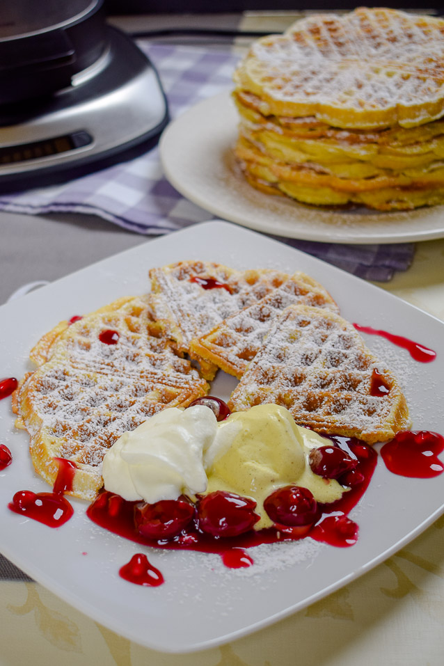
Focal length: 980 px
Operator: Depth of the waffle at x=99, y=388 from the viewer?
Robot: roughly 37.8 centimeters
